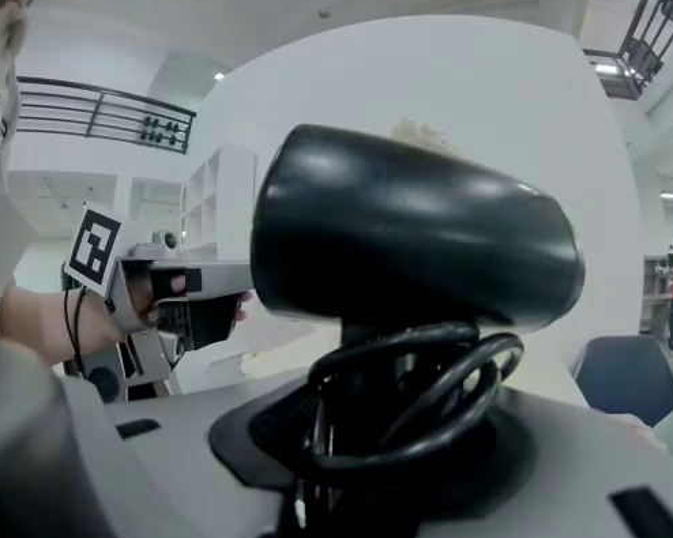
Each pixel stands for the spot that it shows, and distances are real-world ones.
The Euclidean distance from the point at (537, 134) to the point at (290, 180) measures 81.7 cm.
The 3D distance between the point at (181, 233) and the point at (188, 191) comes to 38.7 cm.
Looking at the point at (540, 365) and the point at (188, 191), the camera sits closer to the point at (540, 365).
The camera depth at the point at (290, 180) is 7.1 cm.
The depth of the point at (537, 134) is 39.4 cm.
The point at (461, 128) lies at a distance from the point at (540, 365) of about 80.9 cm.
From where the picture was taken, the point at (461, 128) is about 53.4 cm away.
